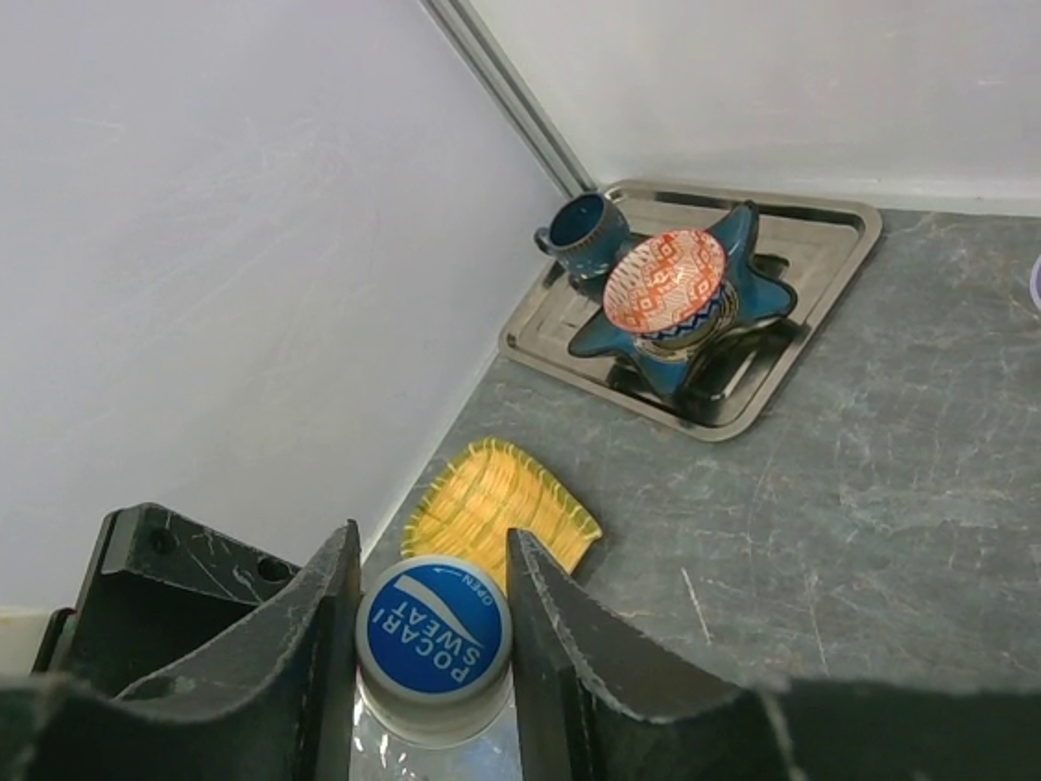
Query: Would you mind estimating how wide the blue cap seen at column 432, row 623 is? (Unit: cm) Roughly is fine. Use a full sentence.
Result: Measured across, the blue cap seen at column 432, row 623 comes to 2 cm.
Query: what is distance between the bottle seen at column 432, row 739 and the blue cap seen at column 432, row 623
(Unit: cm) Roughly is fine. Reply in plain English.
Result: Straight-line distance, the bottle seen at column 432, row 739 to the blue cap seen at column 432, row 623: 2 cm.
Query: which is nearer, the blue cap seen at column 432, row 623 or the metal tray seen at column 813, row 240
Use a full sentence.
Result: Of the blue cap seen at column 432, row 623 and the metal tray seen at column 813, row 240, the shallower in depth is the blue cap.
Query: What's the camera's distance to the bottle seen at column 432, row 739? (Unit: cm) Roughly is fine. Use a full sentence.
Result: Seen from the camera, the bottle seen at column 432, row 739 lies at a depth of 12 cm.
